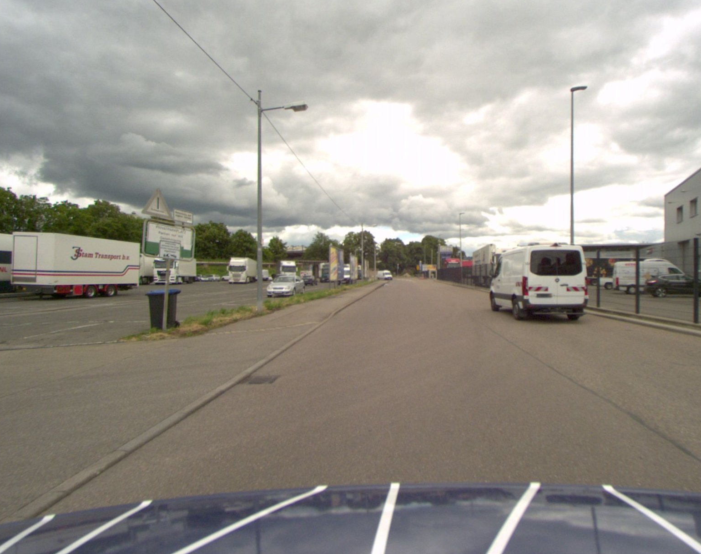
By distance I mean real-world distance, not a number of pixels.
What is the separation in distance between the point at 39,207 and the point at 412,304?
296ft

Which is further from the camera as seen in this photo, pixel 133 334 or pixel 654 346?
pixel 133 334

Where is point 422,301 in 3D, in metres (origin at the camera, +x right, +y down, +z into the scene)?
(4.08, 1.35, 22.18)

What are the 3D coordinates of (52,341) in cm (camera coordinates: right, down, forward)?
(-705, 156, 1094)

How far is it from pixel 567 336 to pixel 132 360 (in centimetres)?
970

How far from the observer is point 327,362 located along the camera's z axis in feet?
27.1

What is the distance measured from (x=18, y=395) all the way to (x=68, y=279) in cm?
2454

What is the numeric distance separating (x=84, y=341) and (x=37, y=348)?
35.1 inches

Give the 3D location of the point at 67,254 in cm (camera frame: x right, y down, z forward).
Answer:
(-1682, -136, 2730)

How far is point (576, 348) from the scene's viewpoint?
811 cm

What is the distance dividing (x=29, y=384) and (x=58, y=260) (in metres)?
23.4

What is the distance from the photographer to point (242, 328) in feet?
41.2

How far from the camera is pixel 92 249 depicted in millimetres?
29178

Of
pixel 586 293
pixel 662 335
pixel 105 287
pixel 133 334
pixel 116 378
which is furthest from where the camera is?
pixel 105 287

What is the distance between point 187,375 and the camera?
7306 mm

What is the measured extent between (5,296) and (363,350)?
24.6 meters

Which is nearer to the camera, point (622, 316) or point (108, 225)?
point (622, 316)

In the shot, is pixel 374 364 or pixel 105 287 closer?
pixel 374 364

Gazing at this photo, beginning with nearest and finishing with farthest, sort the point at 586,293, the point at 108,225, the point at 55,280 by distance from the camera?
the point at 586,293, the point at 55,280, the point at 108,225

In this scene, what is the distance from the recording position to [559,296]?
10.6m

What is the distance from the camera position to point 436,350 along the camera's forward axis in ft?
28.3

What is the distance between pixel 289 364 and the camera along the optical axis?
8275 mm

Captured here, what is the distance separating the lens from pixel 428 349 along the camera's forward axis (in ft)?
28.9
